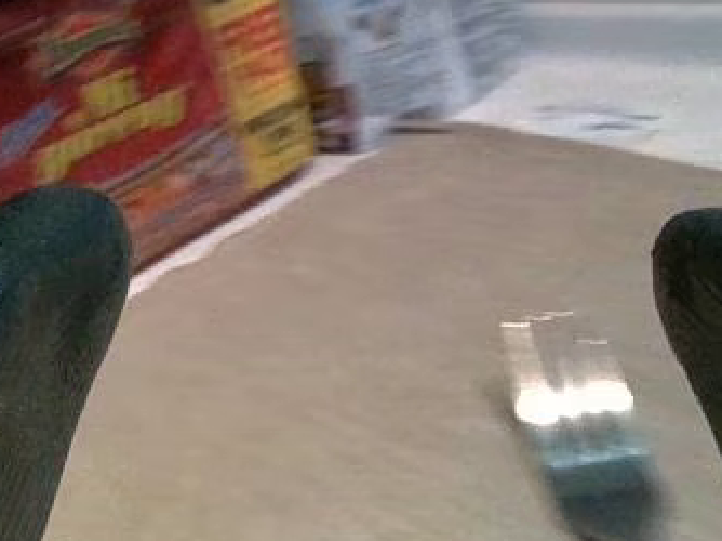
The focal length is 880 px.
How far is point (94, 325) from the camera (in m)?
0.090
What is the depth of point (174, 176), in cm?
38.6
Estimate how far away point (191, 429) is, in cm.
27.5
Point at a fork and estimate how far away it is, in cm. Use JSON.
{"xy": [595, 468], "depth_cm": 22.7}
